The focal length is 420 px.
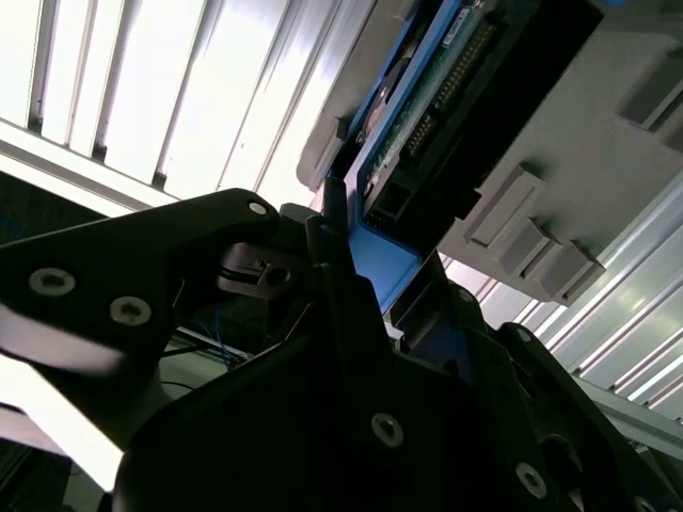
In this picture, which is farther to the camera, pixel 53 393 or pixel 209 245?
pixel 209 245

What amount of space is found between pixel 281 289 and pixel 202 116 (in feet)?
0.61

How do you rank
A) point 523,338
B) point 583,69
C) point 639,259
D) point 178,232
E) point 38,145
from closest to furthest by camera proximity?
1. point 178,232
2. point 523,338
3. point 583,69
4. point 38,145
5. point 639,259

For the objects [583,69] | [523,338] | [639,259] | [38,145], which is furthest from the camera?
[639,259]

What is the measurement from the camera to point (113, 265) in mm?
73

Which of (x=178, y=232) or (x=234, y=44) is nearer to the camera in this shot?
(x=178, y=232)

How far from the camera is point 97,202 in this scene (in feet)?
0.93

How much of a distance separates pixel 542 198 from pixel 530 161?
0.092 ft

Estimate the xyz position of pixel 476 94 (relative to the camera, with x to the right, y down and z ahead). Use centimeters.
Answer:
(3.1, -3.6, 9.5)

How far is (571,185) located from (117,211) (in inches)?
11.71

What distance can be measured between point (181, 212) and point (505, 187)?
21.5 cm

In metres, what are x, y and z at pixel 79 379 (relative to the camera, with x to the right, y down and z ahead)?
(-0.040, 0.019, 0.064)

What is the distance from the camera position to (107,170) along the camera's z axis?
273 millimetres

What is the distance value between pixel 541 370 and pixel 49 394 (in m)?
0.10

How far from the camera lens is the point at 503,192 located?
258 mm

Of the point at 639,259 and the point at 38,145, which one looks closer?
the point at 38,145

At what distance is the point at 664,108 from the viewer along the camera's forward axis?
0.22 meters

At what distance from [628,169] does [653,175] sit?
0.02 m

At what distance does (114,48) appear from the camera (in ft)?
0.77

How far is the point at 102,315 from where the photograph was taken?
0.209 ft

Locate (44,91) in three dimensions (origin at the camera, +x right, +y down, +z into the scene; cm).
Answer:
(-17.7, -9.8, 25.0)

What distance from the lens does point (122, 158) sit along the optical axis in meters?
0.27

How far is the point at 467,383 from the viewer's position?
0.09 metres
